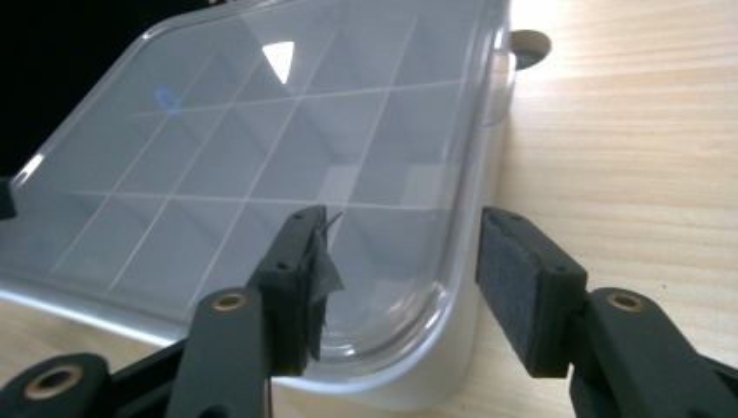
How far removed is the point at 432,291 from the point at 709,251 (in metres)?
0.156

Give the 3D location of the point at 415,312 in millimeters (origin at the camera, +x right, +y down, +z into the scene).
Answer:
(13, 30, 109)

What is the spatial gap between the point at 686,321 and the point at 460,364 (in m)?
0.098

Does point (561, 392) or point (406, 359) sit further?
point (561, 392)

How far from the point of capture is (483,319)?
7.43 inches

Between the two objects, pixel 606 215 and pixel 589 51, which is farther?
pixel 589 51

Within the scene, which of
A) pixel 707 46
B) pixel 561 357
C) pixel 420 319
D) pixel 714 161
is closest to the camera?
pixel 561 357

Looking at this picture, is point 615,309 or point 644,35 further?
point 644,35

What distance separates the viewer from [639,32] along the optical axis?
258mm

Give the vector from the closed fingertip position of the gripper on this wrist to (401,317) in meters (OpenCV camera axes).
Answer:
(0.001, 0.027, 0.006)

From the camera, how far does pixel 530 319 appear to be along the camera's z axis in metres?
0.077

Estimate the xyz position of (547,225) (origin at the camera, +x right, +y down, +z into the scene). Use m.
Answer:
(0.097, 0.009, 0.205)

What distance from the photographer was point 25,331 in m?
0.293

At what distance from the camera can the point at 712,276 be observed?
0.548 ft

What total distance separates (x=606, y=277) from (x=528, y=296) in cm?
13.2

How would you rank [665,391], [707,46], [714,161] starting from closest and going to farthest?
[665,391], [714,161], [707,46]

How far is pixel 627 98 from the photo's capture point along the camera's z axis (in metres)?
0.232

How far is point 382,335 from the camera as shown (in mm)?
119

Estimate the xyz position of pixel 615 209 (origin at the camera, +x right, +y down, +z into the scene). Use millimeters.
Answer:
(130, 1, 197)

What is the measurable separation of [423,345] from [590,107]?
20.3 cm

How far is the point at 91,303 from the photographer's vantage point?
6.65 inches

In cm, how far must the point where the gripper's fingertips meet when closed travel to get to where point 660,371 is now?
6.9

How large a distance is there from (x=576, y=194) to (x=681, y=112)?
80 mm

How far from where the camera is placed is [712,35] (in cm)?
23.7

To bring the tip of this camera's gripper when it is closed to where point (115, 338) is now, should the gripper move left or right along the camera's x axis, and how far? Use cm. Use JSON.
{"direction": "left", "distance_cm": 18.3}

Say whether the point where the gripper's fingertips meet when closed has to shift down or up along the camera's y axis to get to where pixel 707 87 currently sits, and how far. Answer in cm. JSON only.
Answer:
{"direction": "up", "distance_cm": 7.7}

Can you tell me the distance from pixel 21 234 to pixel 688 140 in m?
0.409
